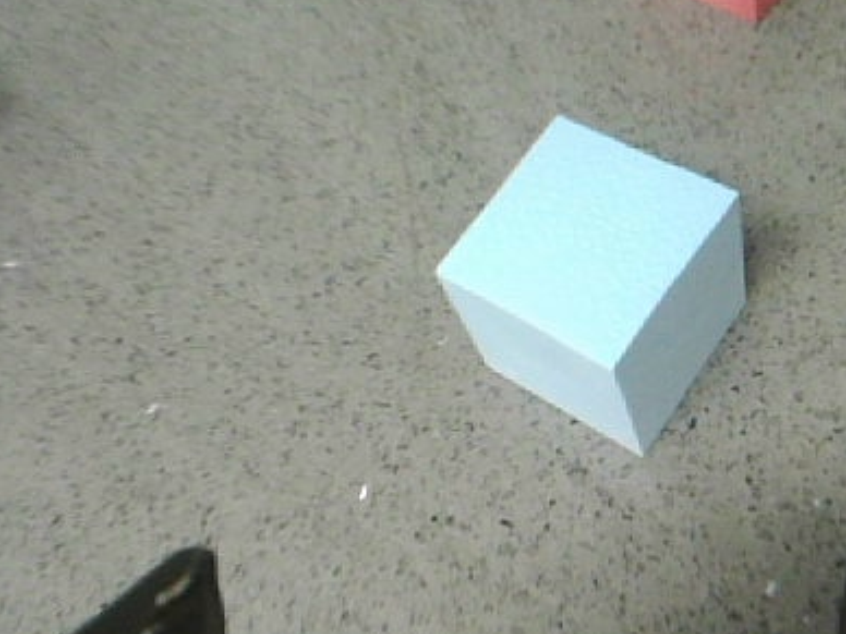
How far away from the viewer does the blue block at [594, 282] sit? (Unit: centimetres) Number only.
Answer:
27.9
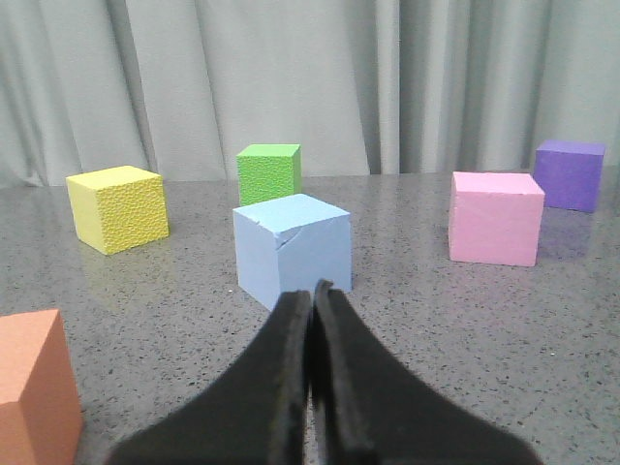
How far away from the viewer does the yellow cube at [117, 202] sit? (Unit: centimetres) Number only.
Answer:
40.8
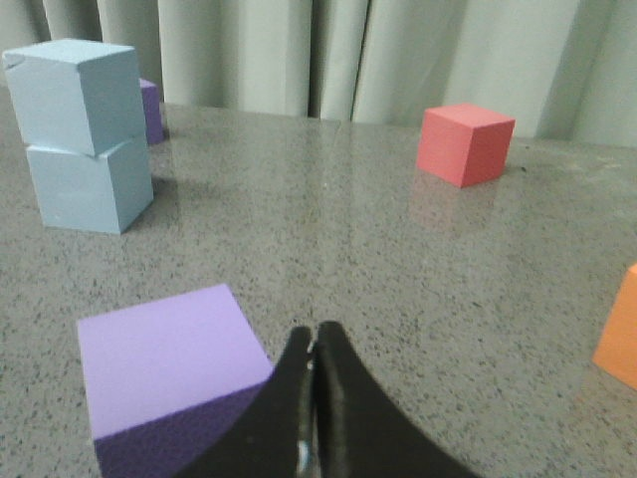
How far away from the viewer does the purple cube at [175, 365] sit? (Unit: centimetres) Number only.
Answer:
17.6
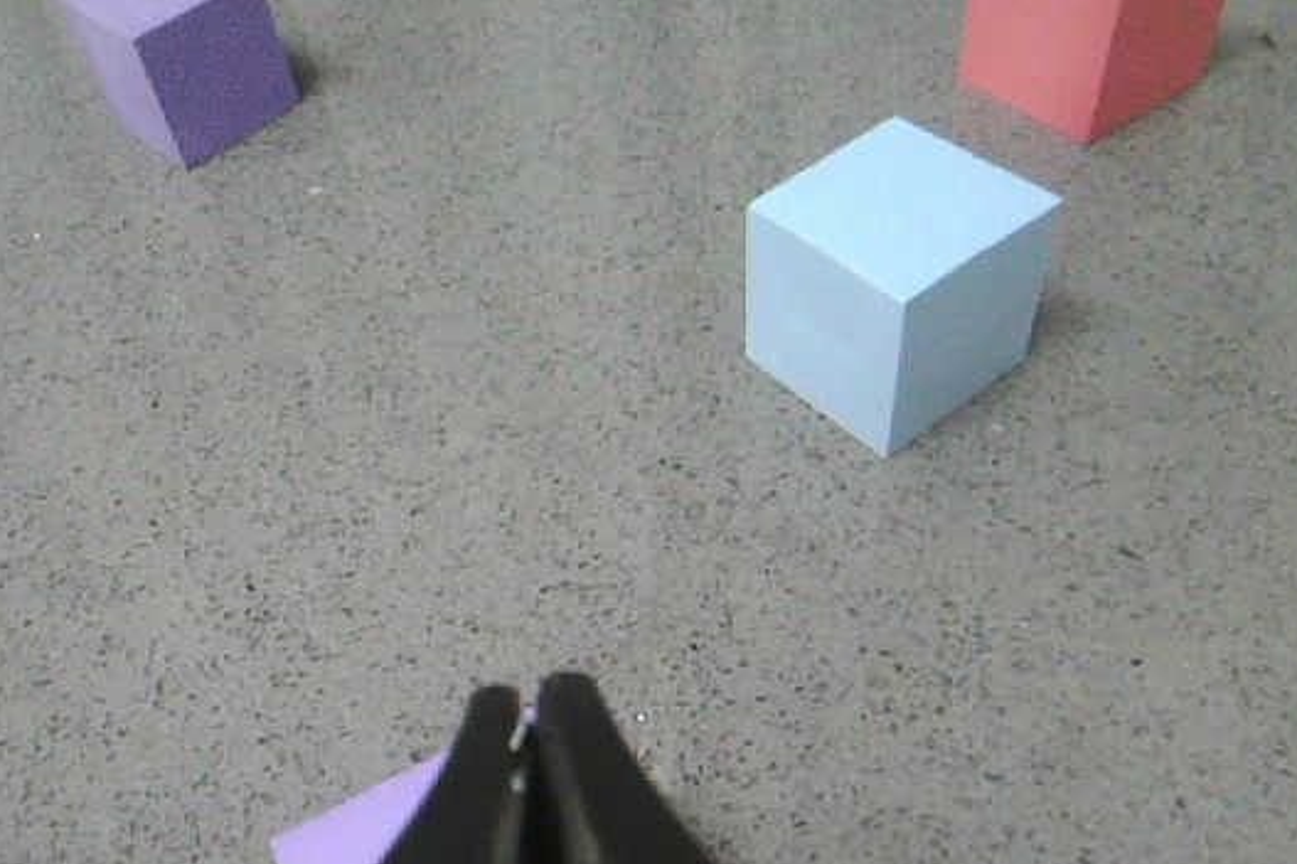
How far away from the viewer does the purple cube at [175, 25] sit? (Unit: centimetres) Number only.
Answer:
47.1
